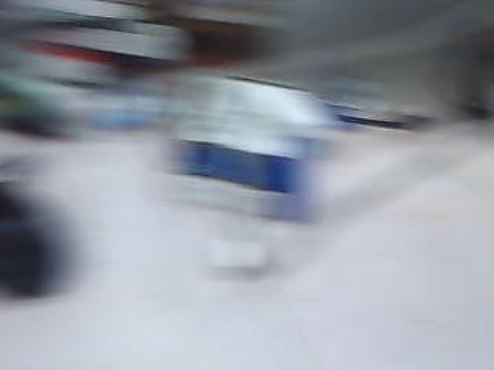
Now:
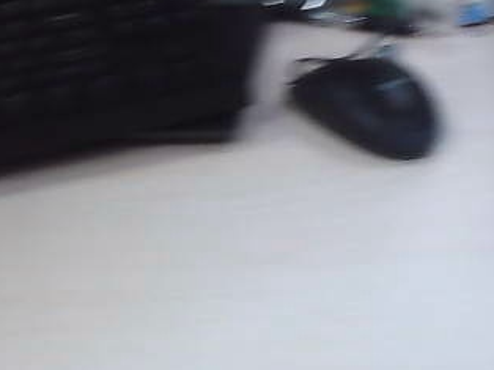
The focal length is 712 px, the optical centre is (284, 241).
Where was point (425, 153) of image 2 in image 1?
[51, 288]
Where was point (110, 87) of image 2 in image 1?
out of view
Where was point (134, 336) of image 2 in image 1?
out of view
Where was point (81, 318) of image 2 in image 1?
out of view
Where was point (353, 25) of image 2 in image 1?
out of view
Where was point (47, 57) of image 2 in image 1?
out of view
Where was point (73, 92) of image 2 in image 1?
out of view
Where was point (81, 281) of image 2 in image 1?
out of view
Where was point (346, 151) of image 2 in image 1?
out of view
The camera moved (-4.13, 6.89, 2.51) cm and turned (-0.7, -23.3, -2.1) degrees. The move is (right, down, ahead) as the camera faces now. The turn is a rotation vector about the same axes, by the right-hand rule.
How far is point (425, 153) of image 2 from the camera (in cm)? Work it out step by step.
Match in image 1: (51, 288)
Lens distortion: small
Without the rotation = (51, 288) rotated by (0.7, 23.3, 2.1) degrees = (347, 274)
Shift in y = 274 - 153 = 121 px
Pixels from centre = 274 - 241 = 33 px
Depth = (focal length · move down - pixels from centre · move ahead) / shift = (712 · 6.89 - 33 · 2.51) / 121 = (4905.68 - 82.83) / 121 = 4822.85 / 121 = 39.9 cm
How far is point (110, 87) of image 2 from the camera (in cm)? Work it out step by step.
Match in image 1: out of view, so can't triangulate
Depth ≈ 39.2 cm
